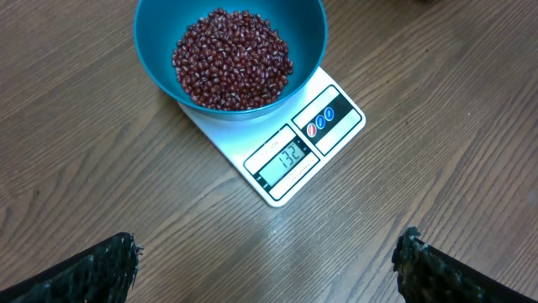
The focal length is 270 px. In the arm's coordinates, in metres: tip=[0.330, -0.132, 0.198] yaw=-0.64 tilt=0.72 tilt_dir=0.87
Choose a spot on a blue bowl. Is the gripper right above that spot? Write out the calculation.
Blue bowl: at (165, 16)
Spot straight below the gripper: (258, 234)
Offset right in the picture ≈ -0.097 m
Offset up in the picture ≈ 0.206 m
Picture right, in the arm's axes = (cos(yaw), sin(yaw)) = (cos(-0.64), sin(-0.64)) = (0.802, -0.597)
Picture up, in the arm's axes = (-sin(yaw), cos(yaw)) = (0.597, 0.802)
Move = offset right · picture right + offset up · picture up = -0.097 · (0.802, -0.597) + 0.206 · (0.597, 0.802) = (0.045, 0.223) m
New position = tip + move = (0.330, -0.132) + (0.045, 0.223) = (0.375, 0.091) m
Length of the move = √(0.045² + 0.223²) = 0.227 m
Lined up (within 0.02 m)? 0.227 ≥ 0.02, so no
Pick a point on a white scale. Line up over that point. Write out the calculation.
White scale: at (279, 146)
Spot straight below the gripper: (258, 234)
Offset right in the picture ≈ 0.020 m
Offset up in the picture ≈ 0.092 m
Picture right, in the arm's axes = (cos(yaw), sin(yaw)) = (cos(-0.64), sin(-0.64)) = (0.802, -0.597)
Picture up, in the arm's axes = (-sin(yaw), cos(yaw)) = (0.597, 0.802)
Move = offset right · picture right + offset up · picture up = 0.020 · (0.802, -0.597) + 0.092 · (0.597, 0.802) = (0.071, 0.062) m
New position = tip + move = (0.330, -0.132) + (0.071, 0.062) = (0.401, -0.070) m
Length of the move = √(0.071² + 0.062²) = 0.094 m
Lined up before moving (within 0.02 m)? 0.094 ≥ 0.02, so no
